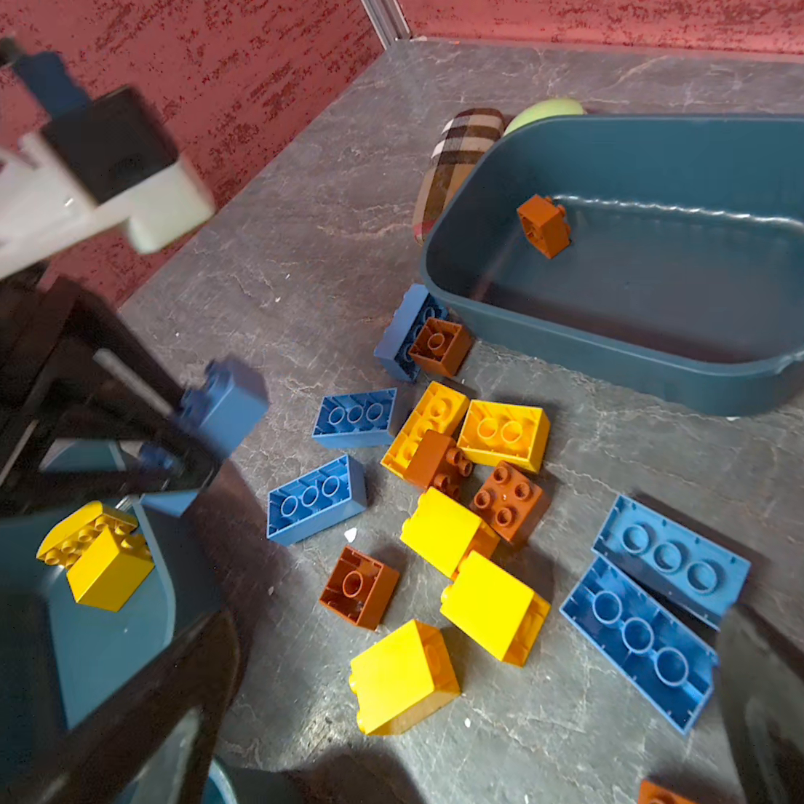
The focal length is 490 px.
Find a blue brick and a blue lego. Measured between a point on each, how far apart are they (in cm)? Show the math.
Blue brick: at (658, 654), depth ≈ 20.6 cm
Blue lego: at (687, 569), depth ≈ 22.6 cm
Gap across the image ≈ 3.3 cm
Depth gap = 22.6 − 20.6 = 2.0 cm
Total distance = √(gap across the image² + depth gap²) = √(3.3² + 2.0²) = 3.9 cm
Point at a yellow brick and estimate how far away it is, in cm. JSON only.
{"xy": [406, 685], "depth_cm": 22.9}
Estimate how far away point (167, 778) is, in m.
0.082
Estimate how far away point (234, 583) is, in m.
0.338
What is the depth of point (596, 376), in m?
0.299
